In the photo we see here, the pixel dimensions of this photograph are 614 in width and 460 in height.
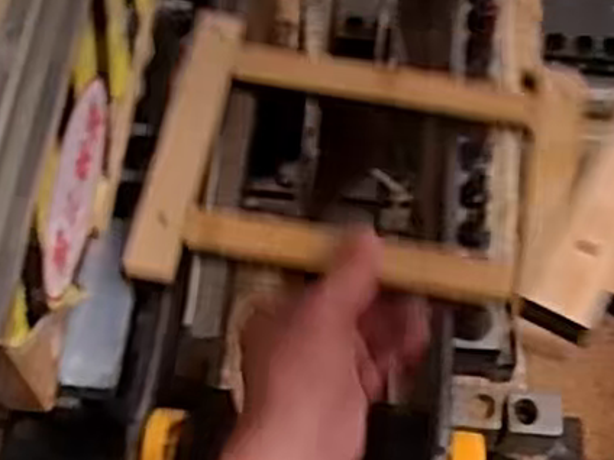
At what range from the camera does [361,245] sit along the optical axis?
544mm

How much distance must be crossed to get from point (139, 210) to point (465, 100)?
7.99 inches

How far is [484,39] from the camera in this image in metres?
0.80

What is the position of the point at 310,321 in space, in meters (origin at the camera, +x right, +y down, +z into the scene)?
(0.002, 0.045, 0.506)

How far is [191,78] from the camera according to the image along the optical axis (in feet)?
2.04

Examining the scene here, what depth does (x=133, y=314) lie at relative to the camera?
1.856ft

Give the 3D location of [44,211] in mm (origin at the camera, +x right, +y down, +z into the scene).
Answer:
(-104, -7, 414)

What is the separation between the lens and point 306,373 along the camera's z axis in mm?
494

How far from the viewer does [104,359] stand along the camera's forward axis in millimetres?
552

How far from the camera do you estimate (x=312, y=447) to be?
47.6 cm

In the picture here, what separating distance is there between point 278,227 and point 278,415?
131 mm

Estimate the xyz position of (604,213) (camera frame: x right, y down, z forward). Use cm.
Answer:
(11.9, -0.7, 40.7)

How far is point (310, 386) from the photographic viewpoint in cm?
49.0

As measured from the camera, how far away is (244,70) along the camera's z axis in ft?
2.08
